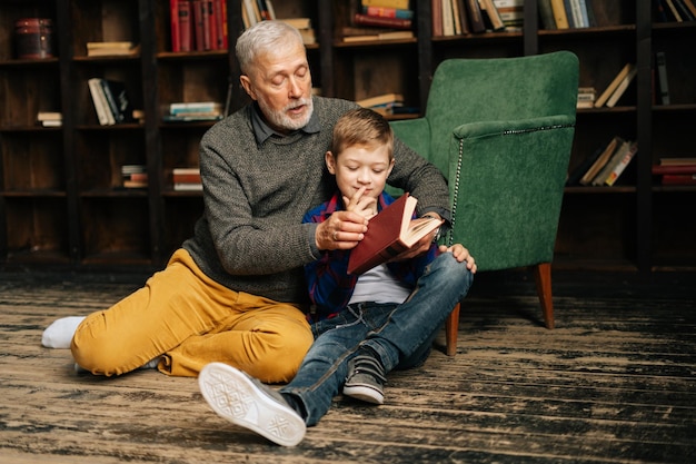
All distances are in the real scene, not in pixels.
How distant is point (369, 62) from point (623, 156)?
139cm

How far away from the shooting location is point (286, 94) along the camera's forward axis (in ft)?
6.91

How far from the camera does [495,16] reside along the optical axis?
3611mm

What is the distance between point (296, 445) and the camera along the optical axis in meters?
1.64

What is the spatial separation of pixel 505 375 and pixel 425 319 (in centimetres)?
35

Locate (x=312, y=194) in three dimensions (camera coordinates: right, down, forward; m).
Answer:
(-0.10, -0.11, 2.19)

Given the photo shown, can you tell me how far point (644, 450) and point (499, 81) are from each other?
1.64 meters

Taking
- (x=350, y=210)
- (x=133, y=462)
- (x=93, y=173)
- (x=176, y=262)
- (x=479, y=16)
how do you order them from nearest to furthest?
(x=133, y=462) < (x=350, y=210) < (x=176, y=262) < (x=479, y=16) < (x=93, y=173)

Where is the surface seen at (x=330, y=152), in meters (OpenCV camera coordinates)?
(-0.05, -0.22, 2.13)

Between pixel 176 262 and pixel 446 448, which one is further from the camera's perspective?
pixel 176 262

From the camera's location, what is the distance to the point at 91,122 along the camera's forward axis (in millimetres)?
4262

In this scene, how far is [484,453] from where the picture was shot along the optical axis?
5.20ft

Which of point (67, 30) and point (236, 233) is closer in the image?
point (236, 233)

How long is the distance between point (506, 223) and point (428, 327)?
667 mm

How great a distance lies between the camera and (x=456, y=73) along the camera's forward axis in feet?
9.93

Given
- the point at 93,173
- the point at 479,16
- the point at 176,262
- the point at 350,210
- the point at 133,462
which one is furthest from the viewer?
the point at 93,173

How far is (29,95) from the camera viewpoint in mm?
4469

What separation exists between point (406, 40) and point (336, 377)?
2290mm

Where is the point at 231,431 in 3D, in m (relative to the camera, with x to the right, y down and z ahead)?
(-0.26, 0.45, 1.74)

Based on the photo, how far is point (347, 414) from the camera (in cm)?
183

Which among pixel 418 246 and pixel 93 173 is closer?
pixel 418 246

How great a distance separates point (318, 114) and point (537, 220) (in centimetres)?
86

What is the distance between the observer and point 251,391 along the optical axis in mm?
1558
